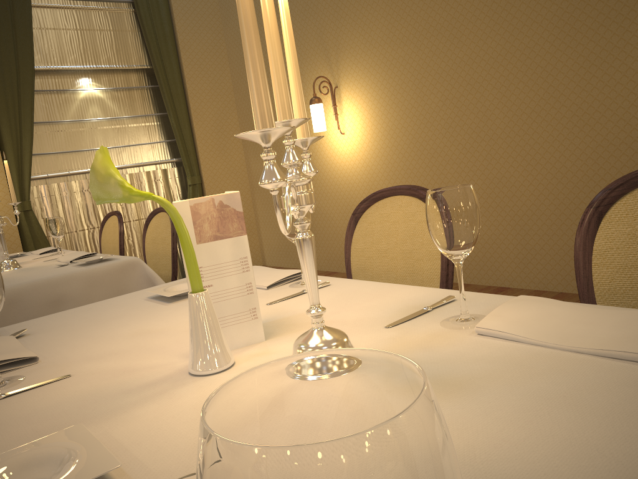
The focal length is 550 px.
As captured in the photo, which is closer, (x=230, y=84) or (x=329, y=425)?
(x=329, y=425)

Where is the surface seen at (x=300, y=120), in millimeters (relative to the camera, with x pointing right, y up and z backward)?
(-25, 163, -755)

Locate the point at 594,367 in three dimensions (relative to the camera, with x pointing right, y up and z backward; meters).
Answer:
(0.34, -0.16, -0.69)

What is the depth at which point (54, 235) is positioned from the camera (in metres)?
2.98

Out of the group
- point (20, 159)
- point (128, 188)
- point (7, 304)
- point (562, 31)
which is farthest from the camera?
point (20, 159)

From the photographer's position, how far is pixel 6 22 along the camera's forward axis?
4800mm

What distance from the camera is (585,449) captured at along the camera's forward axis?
0.52 m

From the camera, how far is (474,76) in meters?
3.76

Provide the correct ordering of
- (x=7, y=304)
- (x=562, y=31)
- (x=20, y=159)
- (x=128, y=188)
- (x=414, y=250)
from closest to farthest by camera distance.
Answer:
(x=128, y=188) → (x=414, y=250) → (x=7, y=304) → (x=562, y=31) → (x=20, y=159)

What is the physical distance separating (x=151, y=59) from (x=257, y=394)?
5.98 m

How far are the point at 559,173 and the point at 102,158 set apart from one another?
320cm

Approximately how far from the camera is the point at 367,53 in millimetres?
4483

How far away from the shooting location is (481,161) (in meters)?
3.85

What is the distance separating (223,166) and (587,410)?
5.75 metres

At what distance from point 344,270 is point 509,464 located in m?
4.77

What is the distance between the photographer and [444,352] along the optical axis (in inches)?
31.9

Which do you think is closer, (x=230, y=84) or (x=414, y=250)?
(x=414, y=250)

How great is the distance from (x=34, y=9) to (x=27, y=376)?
16.7 ft

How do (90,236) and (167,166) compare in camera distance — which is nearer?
(90,236)

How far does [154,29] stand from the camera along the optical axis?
18.4 ft

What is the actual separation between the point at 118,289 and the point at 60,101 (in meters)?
3.44

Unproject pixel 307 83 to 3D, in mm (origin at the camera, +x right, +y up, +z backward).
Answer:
(-107, 1447, -5143)

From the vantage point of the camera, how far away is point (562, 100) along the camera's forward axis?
333cm
